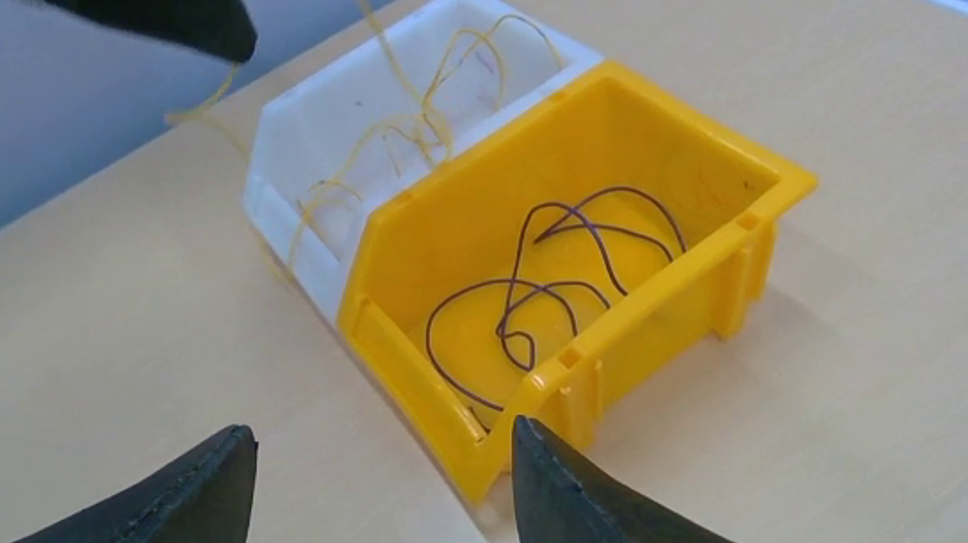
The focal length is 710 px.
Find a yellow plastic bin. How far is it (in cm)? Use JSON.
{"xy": [610, 137], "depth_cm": 35.3}
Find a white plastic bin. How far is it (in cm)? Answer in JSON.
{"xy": [309, 129], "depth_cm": 39.6}
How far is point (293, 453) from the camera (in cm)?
35.1
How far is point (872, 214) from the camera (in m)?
0.341
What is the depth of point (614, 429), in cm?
31.4
